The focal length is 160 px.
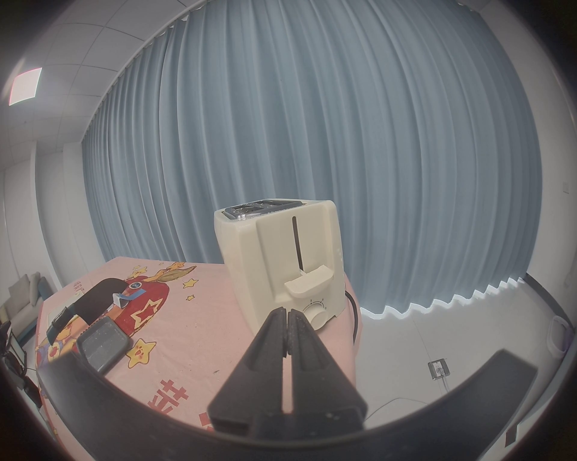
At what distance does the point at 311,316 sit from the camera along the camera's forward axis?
0.154 metres

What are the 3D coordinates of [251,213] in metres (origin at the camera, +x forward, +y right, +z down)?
(0.169, -0.041, -0.018)

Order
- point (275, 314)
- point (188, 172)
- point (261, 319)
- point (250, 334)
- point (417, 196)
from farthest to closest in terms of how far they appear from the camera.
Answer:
point (188, 172) → point (417, 196) → point (250, 334) → point (261, 319) → point (275, 314)

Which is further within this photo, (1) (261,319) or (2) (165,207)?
(2) (165,207)

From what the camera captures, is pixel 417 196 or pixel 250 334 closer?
pixel 250 334

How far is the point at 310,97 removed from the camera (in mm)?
636

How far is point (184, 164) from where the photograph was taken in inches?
34.31

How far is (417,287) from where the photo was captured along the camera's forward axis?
81.3cm

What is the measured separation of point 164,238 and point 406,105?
6.287ft

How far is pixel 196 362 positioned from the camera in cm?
14.1

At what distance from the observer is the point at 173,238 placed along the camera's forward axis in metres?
1.070

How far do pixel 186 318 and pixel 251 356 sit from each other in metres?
0.251

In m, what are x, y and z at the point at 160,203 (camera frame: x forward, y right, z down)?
(1.010, -1.013, -0.217)

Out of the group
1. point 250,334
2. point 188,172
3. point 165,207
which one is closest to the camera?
point 250,334

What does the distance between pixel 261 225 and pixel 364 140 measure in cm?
81.2

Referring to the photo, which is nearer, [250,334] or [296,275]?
[296,275]

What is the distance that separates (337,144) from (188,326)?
0.887 m

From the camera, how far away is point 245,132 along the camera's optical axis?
75.4 cm

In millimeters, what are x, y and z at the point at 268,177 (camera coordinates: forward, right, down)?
(790, -106, -277)

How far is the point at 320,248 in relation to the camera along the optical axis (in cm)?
16.1

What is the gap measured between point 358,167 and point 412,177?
0.303m

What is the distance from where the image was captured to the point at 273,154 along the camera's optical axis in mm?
756

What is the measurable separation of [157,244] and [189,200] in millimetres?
677
